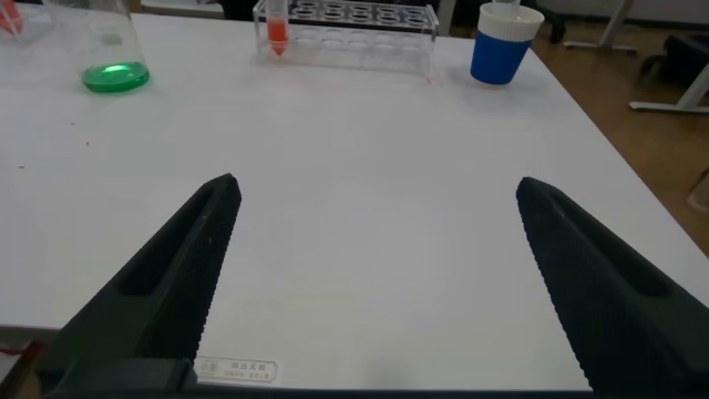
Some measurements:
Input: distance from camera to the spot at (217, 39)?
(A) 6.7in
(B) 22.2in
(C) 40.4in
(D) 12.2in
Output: (B)
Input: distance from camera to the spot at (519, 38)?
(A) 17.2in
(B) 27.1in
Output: (A)
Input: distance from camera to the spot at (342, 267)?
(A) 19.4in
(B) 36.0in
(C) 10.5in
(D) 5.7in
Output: (C)
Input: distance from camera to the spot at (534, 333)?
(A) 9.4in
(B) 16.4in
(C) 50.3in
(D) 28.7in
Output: (A)
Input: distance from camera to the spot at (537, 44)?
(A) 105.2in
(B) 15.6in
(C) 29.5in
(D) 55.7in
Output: (A)
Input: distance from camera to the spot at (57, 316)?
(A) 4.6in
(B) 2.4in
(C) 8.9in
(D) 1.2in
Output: (C)
